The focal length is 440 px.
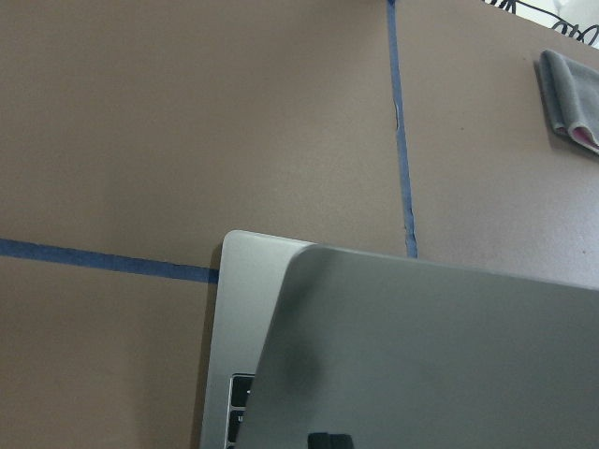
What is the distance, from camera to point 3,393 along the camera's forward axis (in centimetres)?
22.6

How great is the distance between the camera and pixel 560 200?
1.472ft

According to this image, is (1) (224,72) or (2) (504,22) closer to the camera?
(1) (224,72)

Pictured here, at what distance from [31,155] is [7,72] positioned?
0.219ft

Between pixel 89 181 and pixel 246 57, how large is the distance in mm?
172

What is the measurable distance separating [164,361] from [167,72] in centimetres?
21.7

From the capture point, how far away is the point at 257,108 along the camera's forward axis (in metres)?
0.36

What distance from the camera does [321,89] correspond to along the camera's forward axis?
39.0cm

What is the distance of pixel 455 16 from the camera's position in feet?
1.68

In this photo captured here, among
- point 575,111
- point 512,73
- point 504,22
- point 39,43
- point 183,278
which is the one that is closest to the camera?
point 183,278

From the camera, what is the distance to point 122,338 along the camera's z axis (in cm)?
25.6

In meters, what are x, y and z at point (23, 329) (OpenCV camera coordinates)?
(-0.153, 0.057, 0.240)

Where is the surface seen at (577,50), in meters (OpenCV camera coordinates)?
(0.375, -0.239, 0.586)

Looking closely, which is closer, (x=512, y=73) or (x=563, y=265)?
(x=563, y=265)

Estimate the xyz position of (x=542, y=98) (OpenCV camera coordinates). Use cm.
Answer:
(28.5, -15.1, 51.0)

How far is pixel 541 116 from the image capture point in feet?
1.62

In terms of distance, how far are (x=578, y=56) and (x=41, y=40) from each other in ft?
2.06

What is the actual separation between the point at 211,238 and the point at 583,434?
0.24 meters

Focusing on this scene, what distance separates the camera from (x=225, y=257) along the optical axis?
288 millimetres

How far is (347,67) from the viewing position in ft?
1.35

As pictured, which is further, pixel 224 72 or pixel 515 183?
pixel 515 183

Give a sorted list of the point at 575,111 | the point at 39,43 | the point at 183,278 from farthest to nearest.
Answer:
the point at 575,111 > the point at 39,43 > the point at 183,278

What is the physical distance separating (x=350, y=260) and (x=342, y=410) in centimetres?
6.6
